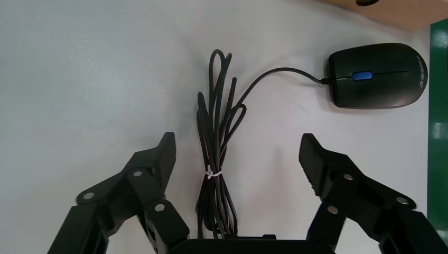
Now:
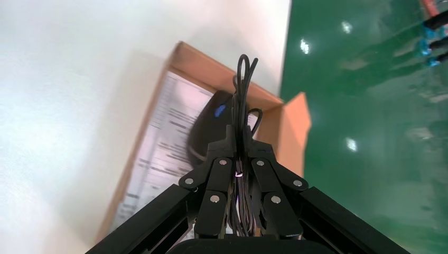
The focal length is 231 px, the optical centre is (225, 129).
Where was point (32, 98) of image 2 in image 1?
out of view
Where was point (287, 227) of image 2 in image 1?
on the gripper
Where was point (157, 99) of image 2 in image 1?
out of view
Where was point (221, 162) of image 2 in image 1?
on the gripper
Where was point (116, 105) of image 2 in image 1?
out of view
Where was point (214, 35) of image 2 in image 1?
out of view
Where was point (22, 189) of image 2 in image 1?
out of view
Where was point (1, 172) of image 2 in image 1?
out of view
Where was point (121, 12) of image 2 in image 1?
out of view
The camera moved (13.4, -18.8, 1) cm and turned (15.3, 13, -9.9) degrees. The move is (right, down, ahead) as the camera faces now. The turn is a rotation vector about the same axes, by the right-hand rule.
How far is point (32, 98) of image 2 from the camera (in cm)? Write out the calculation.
Same point in image 1: out of view, so can't triangulate
Depth: about 23.3 cm
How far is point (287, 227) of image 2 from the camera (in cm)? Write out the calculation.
Same point in image 1: it moves with the camera, so can't triangulate
Depth: about 7.7 cm
